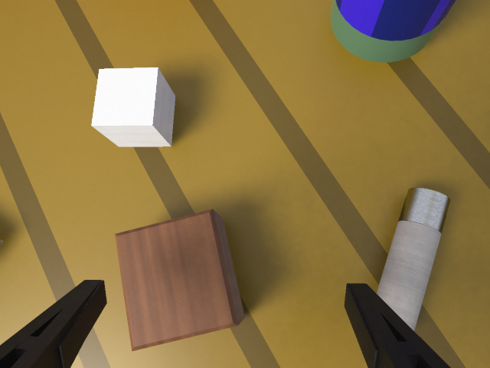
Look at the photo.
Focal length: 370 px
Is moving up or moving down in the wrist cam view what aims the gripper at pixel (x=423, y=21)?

Up

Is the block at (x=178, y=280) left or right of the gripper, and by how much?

Left 1.6 centimetres

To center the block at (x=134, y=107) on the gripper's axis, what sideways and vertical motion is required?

Left 3.6 centimetres / up 4.3 centimetres

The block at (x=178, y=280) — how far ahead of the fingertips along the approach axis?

1.7 centimetres

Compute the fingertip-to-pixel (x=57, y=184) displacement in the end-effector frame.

Left 7.5 centimetres / up 1.0 centimetres / forward 6.2 centimetres

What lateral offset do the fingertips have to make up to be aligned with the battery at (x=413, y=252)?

Right 6.1 centimetres

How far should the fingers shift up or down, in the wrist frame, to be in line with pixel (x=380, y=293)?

Down 1.5 centimetres

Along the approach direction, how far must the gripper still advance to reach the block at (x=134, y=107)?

5.1 centimetres

